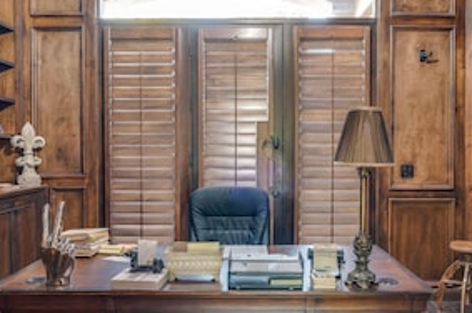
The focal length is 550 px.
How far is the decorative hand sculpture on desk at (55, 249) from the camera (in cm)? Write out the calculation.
Edge pixels: (59, 200), (59, 287)
Actual size ≈ 36.0 cm
Apparent size = 287 - 200 = 87 px
Depth = focal length * actual size / apparent size = 550 * 36.0 / 87 = 227.6 cm
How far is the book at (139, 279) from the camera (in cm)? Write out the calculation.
Edge pixels: (111, 279), (167, 279)
Actual size ≈ 23.6 cm
Apparent size = 167 - 111 = 56 px
Depth = focal length * actual size / apparent size = 550 * 23.6 / 56 = 231.8 cm
